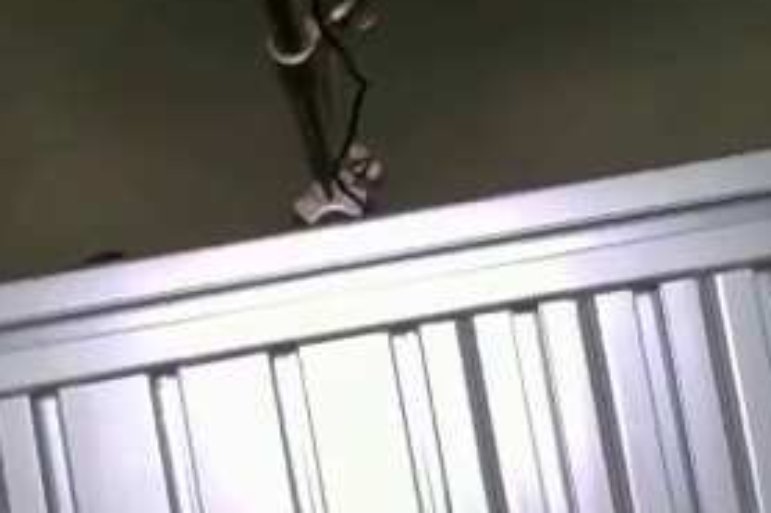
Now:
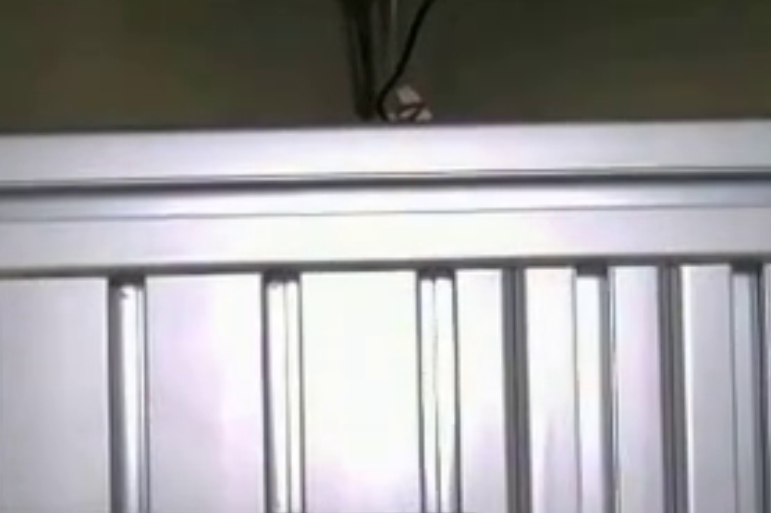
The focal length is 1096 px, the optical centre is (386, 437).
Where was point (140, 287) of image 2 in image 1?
[173, 376]
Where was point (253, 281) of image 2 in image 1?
[262, 358]
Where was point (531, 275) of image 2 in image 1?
[477, 321]
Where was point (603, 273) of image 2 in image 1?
[534, 309]
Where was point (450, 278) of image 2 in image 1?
[415, 332]
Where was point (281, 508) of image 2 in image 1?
out of view
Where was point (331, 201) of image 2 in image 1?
[313, 286]
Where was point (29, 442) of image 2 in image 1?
[105, 511]
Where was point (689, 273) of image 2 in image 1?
[600, 300]
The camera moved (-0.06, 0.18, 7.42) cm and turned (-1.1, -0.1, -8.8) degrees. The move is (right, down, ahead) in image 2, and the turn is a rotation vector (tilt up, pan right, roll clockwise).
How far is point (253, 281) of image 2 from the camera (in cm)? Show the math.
Match in image 1: (262, 358)
Lens distortion: small
Corrected for the turn = (262, 358) rotated by (1.1, 0.1, 8.8) degrees = (279, 319)
Parallax in y = 319 - 281 = 38 px
Pixels from centre = 319 - 437 = -118 px
Depth = (focal length * move down - pixels from centre * move ahead) / parallax = (1096 * 0.18 - (-118) * 7.42) / 38 = (197.28 - (-875.56)) / 38 = 1072.84 / 38 = 28.2 cm
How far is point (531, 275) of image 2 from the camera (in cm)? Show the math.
Match in image 1: (477, 321)
Lens distortion: small
Corrected for the turn = (477, 321) rotated by (1.1, 0.1, 8.8) degrees = (497, 315)
Parallax in y = 315 - 275 = 40 px
Pixels from centre = 315 - 437 = -122 px
Depth = (focal length * move down - pixels from centre * move ahead) / parallax = (1096 * 0.18 - (-122) * 7.42) / 40 = (197.28 - (-905.24)) / 40 = 1102.52 / 40 = 27.6 cm
